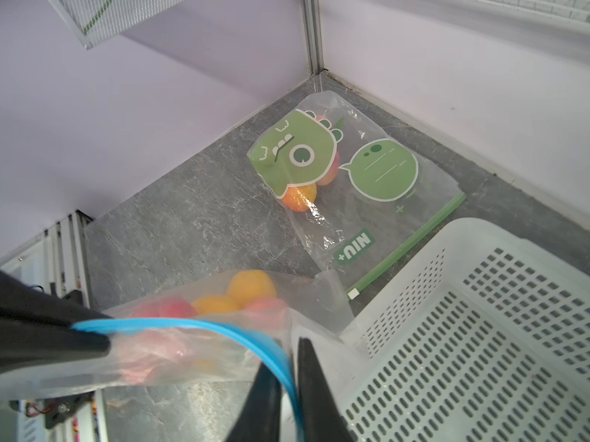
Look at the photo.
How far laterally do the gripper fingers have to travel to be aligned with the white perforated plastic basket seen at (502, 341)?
right by 26.6 cm
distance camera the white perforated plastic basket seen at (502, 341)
30.7 cm
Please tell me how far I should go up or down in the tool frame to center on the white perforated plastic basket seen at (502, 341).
down by 18.1 cm
